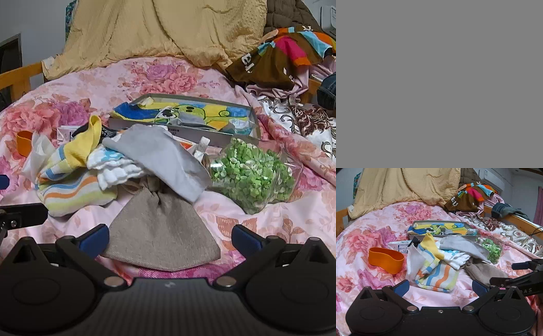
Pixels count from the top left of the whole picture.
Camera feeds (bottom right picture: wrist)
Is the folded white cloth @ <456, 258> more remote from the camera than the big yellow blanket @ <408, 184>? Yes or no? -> no
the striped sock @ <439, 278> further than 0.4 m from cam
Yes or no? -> no
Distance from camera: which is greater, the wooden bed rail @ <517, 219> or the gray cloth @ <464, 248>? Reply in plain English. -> Comparing the wooden bed rail @ <517, 219> with the gray cloth @ <464, 248>, the object at greater depth is the wooden bed rail.
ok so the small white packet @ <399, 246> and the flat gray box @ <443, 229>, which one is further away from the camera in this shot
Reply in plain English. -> Of the small white packet @ <399, 246> and the flat gray box @ <443, 229>, the more remote from the camera is the flat gray box.
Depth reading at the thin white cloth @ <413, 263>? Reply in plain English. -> Seen from the camera, the thin white cloth @ <413, 263> lies at a depth of 0.179 m.
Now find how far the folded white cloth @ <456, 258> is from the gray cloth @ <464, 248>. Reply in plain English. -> Going straight from the gray cloth @ <464, 248> to the folded white cloth @ <456, 258> covers 0.046 m.
